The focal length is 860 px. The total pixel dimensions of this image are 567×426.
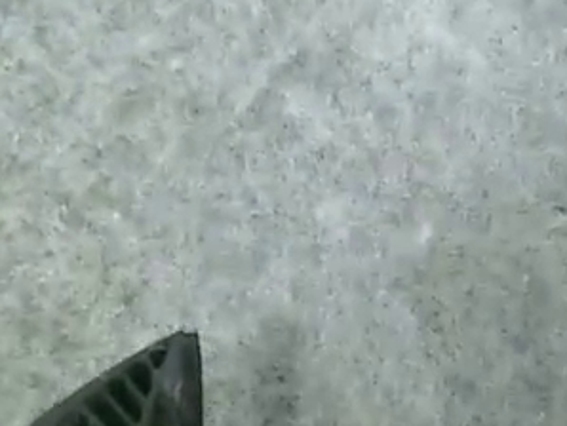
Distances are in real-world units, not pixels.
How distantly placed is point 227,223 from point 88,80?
0.122 ft

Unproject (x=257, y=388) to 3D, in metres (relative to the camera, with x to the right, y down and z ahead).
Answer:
(-0.005, 0.031, 0.152)

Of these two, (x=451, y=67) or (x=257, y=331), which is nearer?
(x=257, y=331)

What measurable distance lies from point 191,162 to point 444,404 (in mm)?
65

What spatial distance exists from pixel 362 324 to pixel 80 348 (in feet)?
0.17

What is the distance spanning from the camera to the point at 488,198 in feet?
0.56

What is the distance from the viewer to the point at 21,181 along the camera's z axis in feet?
0.50

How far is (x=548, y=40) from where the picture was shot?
182 millimetres

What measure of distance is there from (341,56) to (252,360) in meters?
0.06

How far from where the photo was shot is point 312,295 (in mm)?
158

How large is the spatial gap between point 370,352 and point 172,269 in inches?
1.55

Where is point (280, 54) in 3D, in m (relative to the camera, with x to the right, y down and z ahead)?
(-0.001, -0.031, 0.169)

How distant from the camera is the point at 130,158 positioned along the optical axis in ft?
0.52

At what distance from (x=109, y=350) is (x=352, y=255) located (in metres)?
0.05

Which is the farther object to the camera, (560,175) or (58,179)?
(560,175)

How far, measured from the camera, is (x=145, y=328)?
151 mm

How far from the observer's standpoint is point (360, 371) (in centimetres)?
15.6

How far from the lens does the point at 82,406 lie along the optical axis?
10.9 cm

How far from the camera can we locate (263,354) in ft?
0.50

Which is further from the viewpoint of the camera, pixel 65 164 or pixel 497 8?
pixel 497 8

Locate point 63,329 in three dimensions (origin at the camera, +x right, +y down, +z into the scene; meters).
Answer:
(-0.038, 0.020, 0.148)
